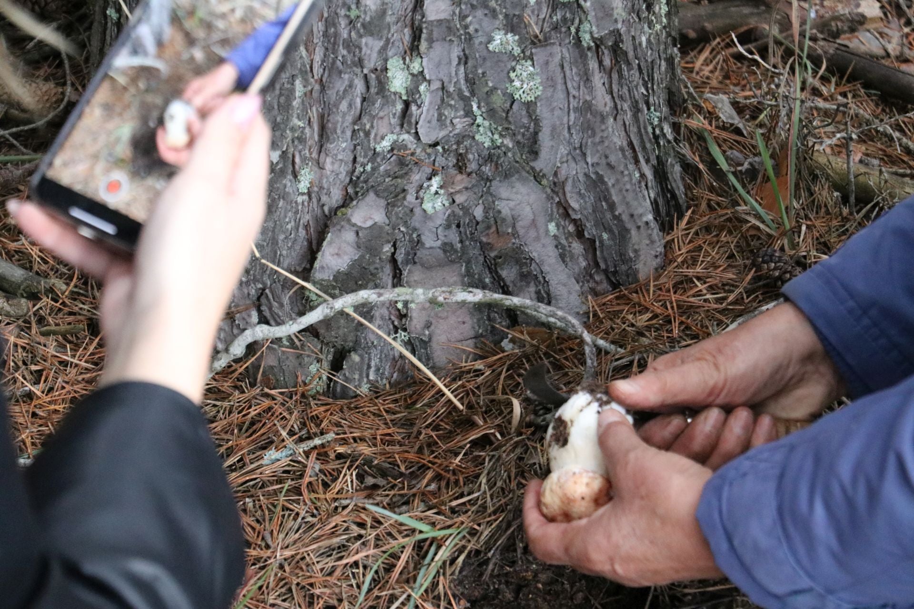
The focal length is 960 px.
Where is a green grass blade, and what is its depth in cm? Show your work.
Position in the image: (774, 185)
Endpoints: (757, 129), (792, 246)
Span in pixels = √((792 − 757)² + (246 − 129)²) = 122 px
Real span ≈ 11.4 cm
Depth = focal length × real span / span in pixels = 960 × 11.4 / 122 = 89.7 cm
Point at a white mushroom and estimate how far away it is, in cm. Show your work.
Position in the image: (576, 459)
Endpoints: (567, 521), (587, 391)
Span in pixels = √((587 − 567)² + (521 − 391)²) = 132 px
Real span ≈ 9.5 cm
Depth = focal length × real span / span in pixels = 960 × 9.5 / 132 = 69.1 cm
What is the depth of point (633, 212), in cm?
89.6
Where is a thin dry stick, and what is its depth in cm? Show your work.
Position in the image: (413, 297)
Endpoints: (241, 333), (621, 351)
Span in pixels = √((621 − 241)² + (351 − 333)²) = 380 px
Real span ≈ 32.8 cm
Depth = focal length × real span / span in pixels = 960 × 32.8 / 380 = 82.9 cm
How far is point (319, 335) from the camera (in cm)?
87.0
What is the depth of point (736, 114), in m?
1.06
